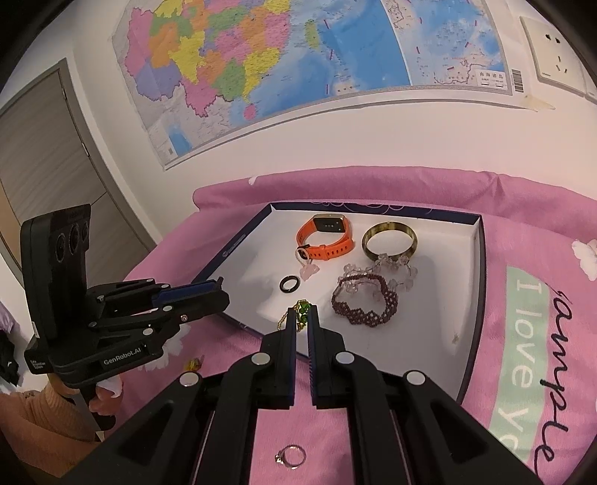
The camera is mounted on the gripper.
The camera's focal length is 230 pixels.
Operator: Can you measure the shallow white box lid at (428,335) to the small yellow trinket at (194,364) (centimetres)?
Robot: ~22.3 centimeters
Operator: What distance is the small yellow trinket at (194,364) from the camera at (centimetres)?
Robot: About 20.2 centimeters from the camera.
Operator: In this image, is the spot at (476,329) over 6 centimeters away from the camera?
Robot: yes
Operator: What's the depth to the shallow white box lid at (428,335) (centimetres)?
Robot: I'd estimate 15.3 centimeters.
